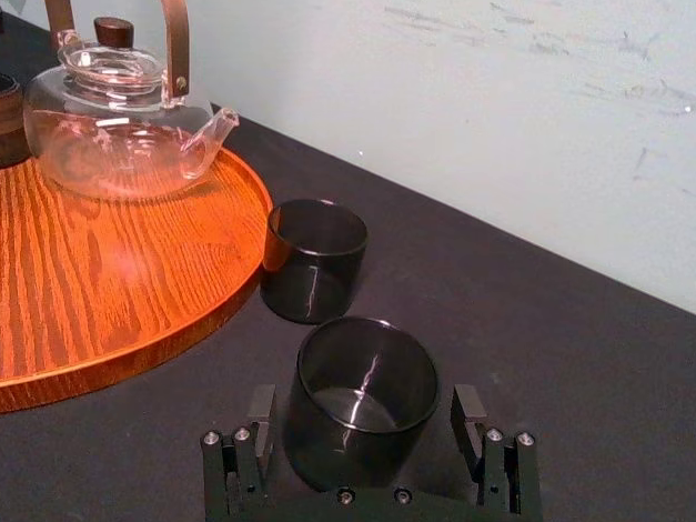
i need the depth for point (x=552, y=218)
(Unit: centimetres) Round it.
approx. 43 cm
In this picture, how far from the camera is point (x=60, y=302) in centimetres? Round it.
approx. 26 cm
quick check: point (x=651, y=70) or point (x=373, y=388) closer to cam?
point (x=373, y=388)
